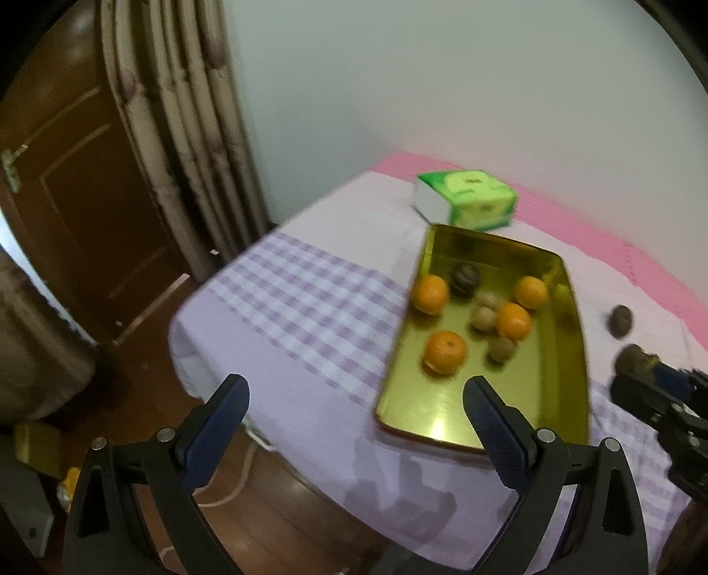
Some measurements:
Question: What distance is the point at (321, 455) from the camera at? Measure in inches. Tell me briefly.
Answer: Relative to the camera, the point at (321, 455) sits at a depth of 7.8 in.

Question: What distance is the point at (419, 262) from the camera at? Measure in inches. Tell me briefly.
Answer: Relative to the camera, the point at (419, 262) sits at a depth of 10.2 in.

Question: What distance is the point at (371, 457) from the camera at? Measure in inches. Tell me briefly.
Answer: Relative to the camera, the point at (371, 457) sits at a depth of 7.6 in.

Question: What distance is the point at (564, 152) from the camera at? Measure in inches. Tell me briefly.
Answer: Relative to the camera, the point at (564, 152) sits at a depth of 13.8 in.

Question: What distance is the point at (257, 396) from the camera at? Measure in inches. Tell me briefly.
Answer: Relative to the camera, the point at (257, 396) sits at a depth of 9.1 in.

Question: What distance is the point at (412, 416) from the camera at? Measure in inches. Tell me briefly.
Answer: Relative to the camera, the point at (412, 416) sits at a depth of 8.3 in.

